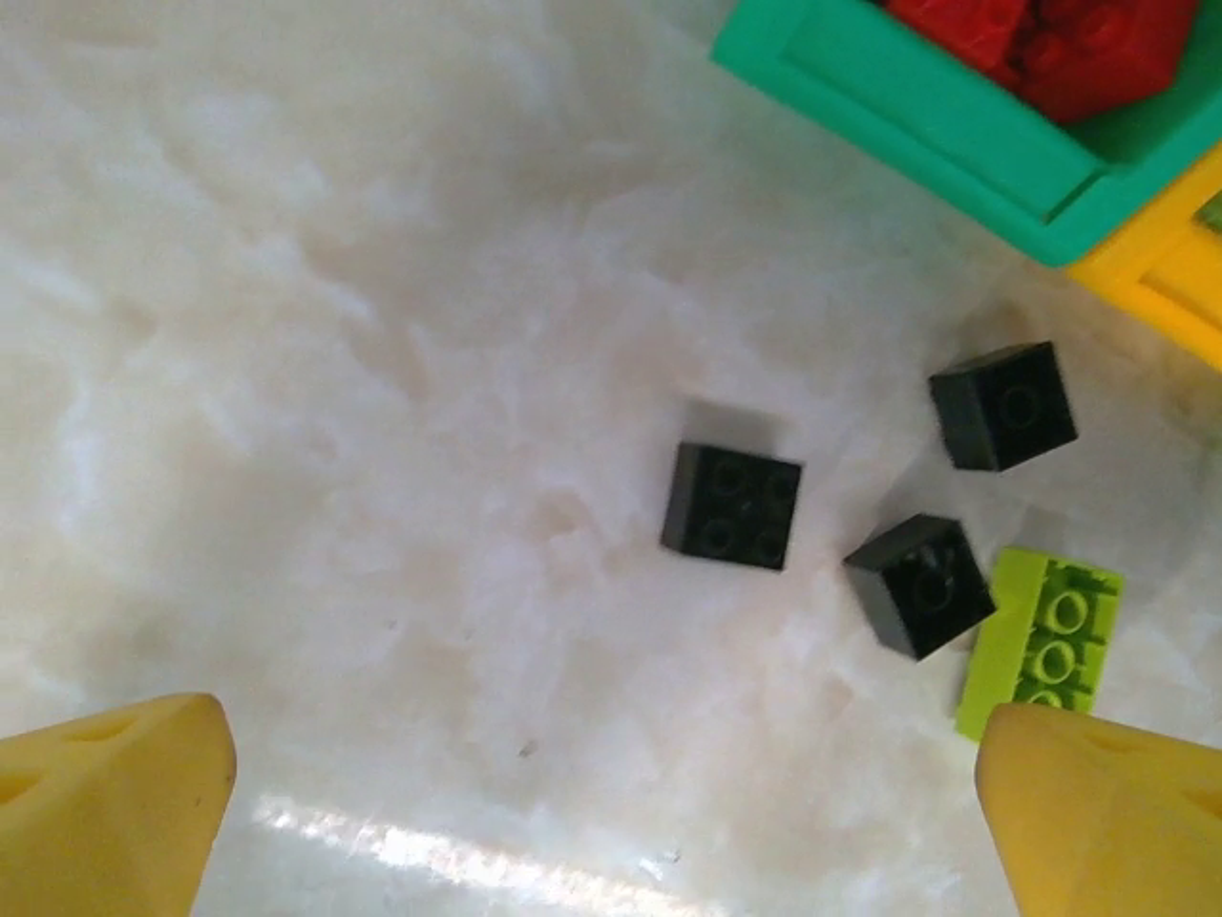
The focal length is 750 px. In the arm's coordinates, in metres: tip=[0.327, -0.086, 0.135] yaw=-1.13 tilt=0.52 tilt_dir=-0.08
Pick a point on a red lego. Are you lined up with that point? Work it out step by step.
Red lego: pixel (1100, 56)
Spot straight below the gripper: (485, 580)
Error right in the picture ~ 0.153 m
Error up in the picture ~ 0.140 m
Picture right, in the arm's axes = (cos(yaw), sin(yaw)) = (cos(-1.13), sin(-1.13)) = (0.427, -0.904)
Picture up, in the arm's axes = (-sin(yaw), cos(yaw)) = (0.904, 0.427)
Move = error right * picture right + error up * picture up = 0.153 * (0.427, -0.904) + 0.140 * (0.904, 0.427) = (0.192, -0.079) m
Target = tip + move = (0.327, -0.086) + (0.192, -0.079) = (0.519, -0.165) m
Distance to move = sqrt(0.192**2 + (-0.079)**2) = 0.208 m
Lined up (within 0.02 m)? 0.208 >= 0.02, so no
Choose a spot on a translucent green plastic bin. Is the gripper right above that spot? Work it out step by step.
Translucent green plastic bin: pixel (1051, 186)
Spot straight below the gripper: (485, 580)
Error right in the picture ~ 0.145 m
Error up in the picture ~ 0.108 m
Picture right, in the arm's axes = (cos(yaw), sin(yaw)) = (cos(-1.13), sin(-1.13)) = (0.427, -0.904)
Picture up, in the arm's axes = (-sin(yaw), cos(yaw)) = (0.904, 0.427)
Move = error right * picture right + error up * picture up = 0.145 * (0.427, -0.904) + 0.108 * (0.904, 0.427) = (0.160, -0.085) m
Target = tip + move = (0.327, -0.086) + (0.160, -0.085) = (0.487, -0.171) m
Distance to move = sqrt(0.160**2 + (-0.085)**2) = 0.181 m
Lined up (within 0.02 m)? 0.181 >= 0.02, so no
